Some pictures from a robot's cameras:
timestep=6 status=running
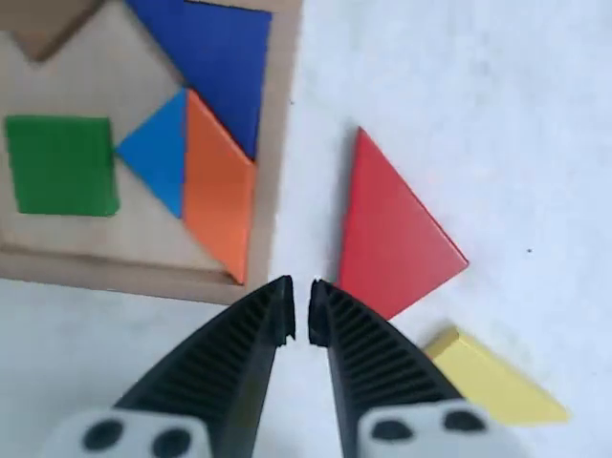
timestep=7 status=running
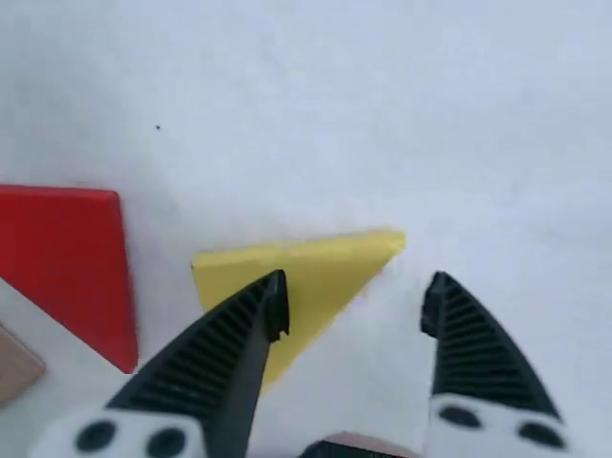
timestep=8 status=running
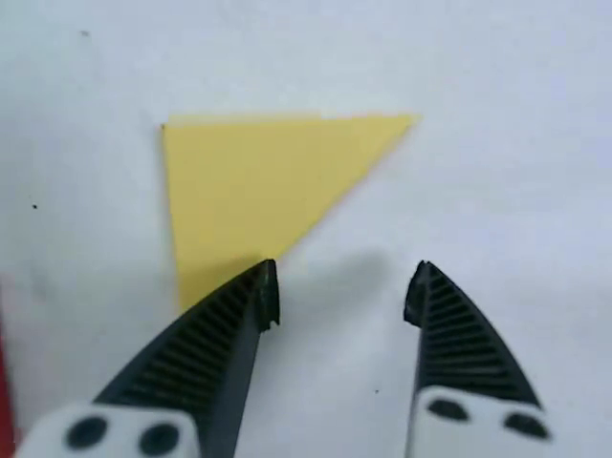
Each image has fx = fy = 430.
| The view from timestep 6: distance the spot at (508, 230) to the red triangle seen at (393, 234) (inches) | 1.8 |
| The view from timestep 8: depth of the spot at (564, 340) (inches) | 6.2 |
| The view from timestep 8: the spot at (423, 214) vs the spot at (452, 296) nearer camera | spot at (452, 296) |
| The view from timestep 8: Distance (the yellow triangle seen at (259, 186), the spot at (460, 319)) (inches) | 3.0 |
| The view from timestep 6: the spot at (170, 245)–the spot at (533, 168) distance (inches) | 5.6 |
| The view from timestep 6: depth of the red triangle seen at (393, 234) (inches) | 6.3 |
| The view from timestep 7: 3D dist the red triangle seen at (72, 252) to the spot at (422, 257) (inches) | 4.5 |
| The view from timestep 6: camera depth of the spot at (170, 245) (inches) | 6.8 |
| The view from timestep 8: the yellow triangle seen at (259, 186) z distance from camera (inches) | 5.6 |
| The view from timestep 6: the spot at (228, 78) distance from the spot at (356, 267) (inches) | 3.2 |
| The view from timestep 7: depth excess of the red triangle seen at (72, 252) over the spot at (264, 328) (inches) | 0.9 |
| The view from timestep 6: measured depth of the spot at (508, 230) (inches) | 6.6 |
